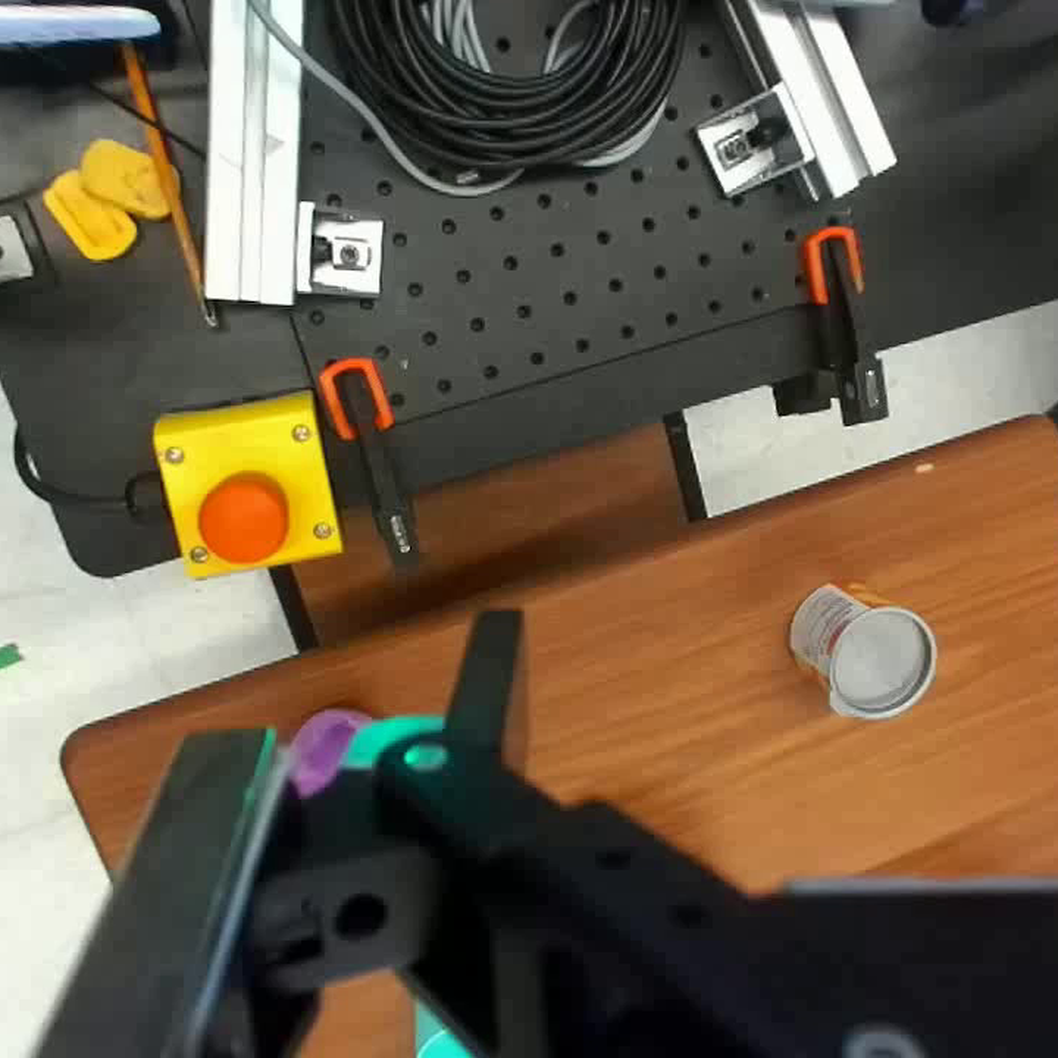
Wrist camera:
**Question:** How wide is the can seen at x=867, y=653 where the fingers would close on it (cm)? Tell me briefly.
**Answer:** From the image, the width of the can seen at x=867, y=653 is estimated at 6.1 cm.

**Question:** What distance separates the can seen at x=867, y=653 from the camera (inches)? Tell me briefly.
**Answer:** The can seen at x=867, y=653 appears at a camera distance of 22.2 in.

